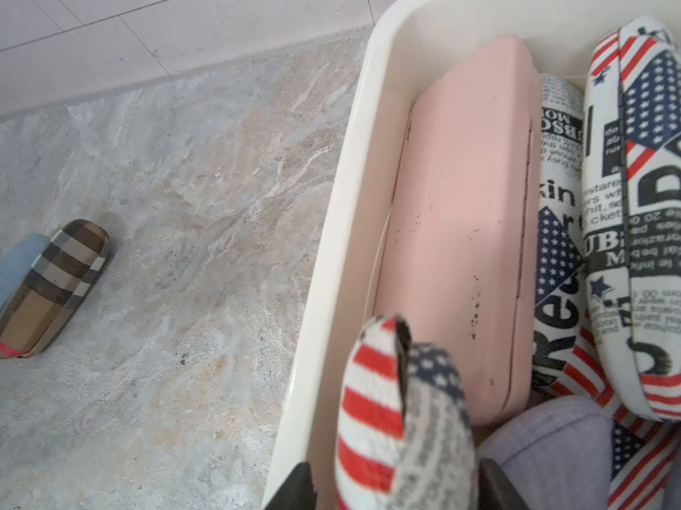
TCP vertical move in camera frame for the cream-white storage box @ column 340, row 207 - up
the cream-white storage box @ column 340, row 207 along-axis offset from the fingertips - 8 cm
three-part gripper move to the upright flag-and-newsprint case @ column 404, row 444 - 0 cm right; 3 cm up; 1 cm back
lateral move to align with the cream-white storage box @ column 340, row 207 - 2 cm left
